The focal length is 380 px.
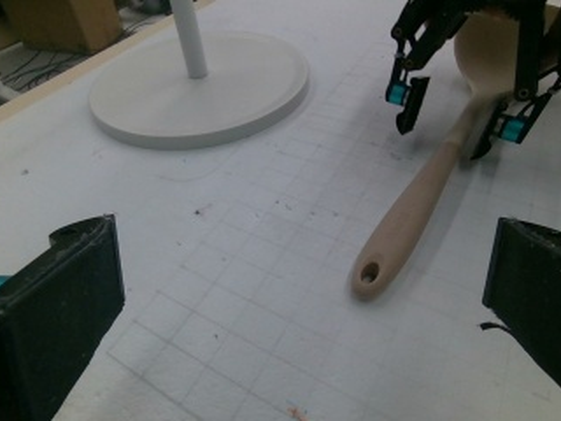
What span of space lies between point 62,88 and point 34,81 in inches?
66.09

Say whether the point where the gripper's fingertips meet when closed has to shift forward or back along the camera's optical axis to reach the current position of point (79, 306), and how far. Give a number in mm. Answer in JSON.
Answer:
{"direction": "back", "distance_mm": 43}

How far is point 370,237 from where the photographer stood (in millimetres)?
215

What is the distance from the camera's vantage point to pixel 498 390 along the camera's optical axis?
0.546 feet

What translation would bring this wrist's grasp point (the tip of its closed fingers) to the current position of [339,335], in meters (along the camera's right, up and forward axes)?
(0.024, -0.054, 0.073)

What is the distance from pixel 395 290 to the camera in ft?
0.67

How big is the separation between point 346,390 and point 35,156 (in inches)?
11.56

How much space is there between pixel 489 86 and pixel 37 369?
1.194 ft

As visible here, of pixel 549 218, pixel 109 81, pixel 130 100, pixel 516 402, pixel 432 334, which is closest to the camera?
pixel 516 402

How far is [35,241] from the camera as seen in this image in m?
0.24

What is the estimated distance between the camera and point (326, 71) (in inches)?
15.24

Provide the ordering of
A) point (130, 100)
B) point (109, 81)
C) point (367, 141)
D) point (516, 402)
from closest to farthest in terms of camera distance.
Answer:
1. point (516, 402)
2. point (367, 141)
3. point (130, 100)
4. point (109, 81)

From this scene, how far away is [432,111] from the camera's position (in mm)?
325

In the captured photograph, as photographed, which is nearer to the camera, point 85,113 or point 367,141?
point 367,141

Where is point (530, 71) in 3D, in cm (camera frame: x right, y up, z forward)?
(14.6, 8.2, 22.7)

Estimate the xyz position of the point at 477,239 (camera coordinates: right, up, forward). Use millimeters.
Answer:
(115, -17, 226)

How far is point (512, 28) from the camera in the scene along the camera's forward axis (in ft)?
1.05

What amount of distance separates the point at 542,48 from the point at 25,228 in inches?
13.35

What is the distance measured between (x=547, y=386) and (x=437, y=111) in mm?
225

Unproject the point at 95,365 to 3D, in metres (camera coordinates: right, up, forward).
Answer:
(-0.089, -0.075, 0.178)

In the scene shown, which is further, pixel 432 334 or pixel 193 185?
pixel 193 185

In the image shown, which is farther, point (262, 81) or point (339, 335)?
point (262, 81)

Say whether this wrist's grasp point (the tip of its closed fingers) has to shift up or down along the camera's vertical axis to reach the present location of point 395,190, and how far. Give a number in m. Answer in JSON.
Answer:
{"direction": "up", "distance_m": 0.021}

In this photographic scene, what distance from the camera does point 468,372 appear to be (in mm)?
172

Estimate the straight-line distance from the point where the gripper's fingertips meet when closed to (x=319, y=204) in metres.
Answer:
0.14

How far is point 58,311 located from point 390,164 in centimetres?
24.9

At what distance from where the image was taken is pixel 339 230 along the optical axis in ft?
0.77
